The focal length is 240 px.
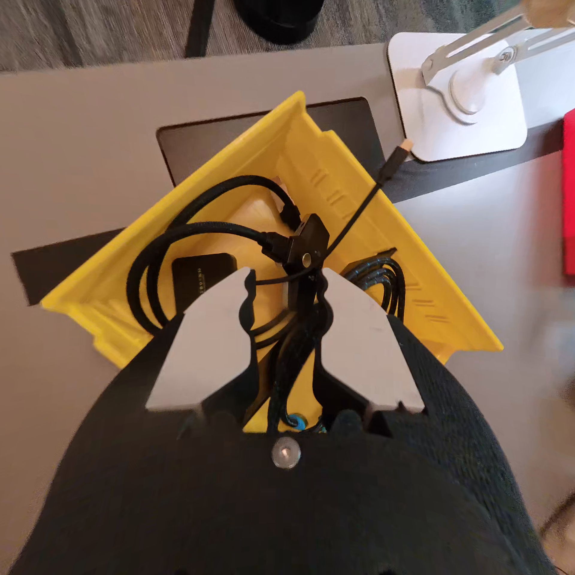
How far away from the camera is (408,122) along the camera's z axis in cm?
31.6

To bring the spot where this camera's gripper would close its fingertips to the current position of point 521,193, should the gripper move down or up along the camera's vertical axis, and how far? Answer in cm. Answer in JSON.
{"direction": "up", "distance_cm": 13.8}

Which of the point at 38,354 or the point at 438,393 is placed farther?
the point at 38,354

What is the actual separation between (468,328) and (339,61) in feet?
1.12

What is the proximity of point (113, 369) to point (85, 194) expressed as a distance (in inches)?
6.48

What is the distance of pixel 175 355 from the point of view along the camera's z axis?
0.249 feet

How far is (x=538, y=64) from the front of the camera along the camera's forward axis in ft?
1.27

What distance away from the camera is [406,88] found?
1.035 feet

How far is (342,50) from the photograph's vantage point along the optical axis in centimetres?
29.6

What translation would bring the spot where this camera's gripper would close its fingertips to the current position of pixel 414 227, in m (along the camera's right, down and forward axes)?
(0.169, -0.071, 0.177)

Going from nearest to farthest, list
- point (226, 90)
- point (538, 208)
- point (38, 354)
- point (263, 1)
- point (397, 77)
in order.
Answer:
point (38, 354) < point (226, 90) < point (397, 77) < point (538, 208) < point (263, 1)

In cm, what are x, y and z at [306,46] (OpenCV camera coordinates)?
(8.4, -104.5, 104.5)

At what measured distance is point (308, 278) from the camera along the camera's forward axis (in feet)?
0.74

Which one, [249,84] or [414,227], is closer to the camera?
[249,84]

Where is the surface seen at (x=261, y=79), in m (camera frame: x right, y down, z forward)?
(-0.029, -0.232, 0.269)

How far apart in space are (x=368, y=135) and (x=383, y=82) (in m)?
0.08

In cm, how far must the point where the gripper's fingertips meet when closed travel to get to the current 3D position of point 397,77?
34.3

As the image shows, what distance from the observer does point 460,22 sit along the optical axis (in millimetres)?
1271

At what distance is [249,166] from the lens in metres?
0.20

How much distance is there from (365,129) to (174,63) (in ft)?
0.73

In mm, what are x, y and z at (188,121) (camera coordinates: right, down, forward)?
(-102, -171, 248)

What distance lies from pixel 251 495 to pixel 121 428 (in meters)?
0.04

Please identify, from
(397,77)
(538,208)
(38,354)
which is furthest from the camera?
(538,208)

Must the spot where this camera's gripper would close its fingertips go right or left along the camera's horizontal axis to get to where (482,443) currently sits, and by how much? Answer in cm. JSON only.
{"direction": "right", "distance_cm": 4.5}

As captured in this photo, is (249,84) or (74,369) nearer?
(74,369)

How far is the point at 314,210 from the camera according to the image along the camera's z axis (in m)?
0.26

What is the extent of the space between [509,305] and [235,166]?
0.43 metres
